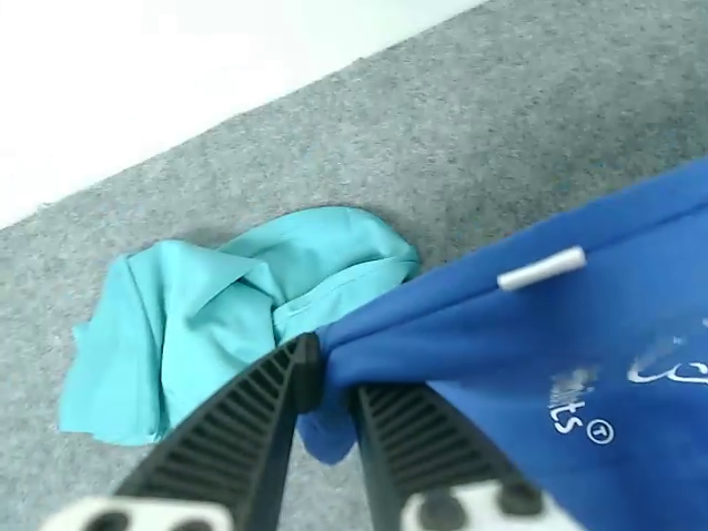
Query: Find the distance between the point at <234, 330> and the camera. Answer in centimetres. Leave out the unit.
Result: 28.9
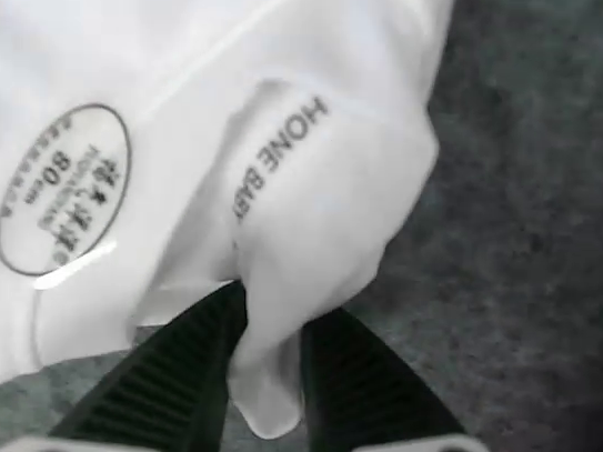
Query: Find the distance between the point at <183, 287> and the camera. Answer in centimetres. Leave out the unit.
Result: 11.9
